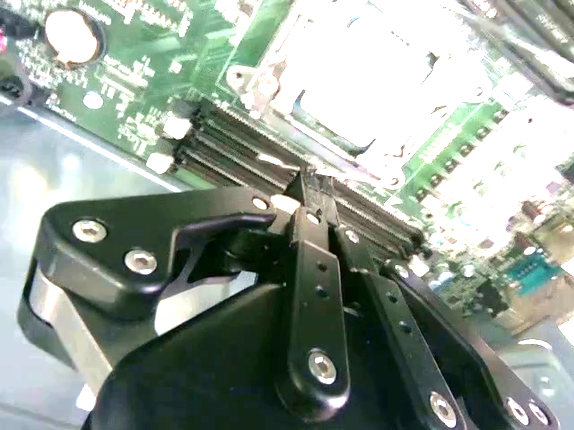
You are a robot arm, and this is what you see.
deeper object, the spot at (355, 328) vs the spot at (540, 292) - The spot at (540, 292).
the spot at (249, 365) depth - 6.5 cm.
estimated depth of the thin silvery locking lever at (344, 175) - 18.4 cm.
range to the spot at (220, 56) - 15.4 cm.
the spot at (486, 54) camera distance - 15.1 cm.
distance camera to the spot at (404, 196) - 19.1 cm.
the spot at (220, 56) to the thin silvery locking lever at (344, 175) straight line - 8.2 cm.
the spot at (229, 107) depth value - 16.6 cm.
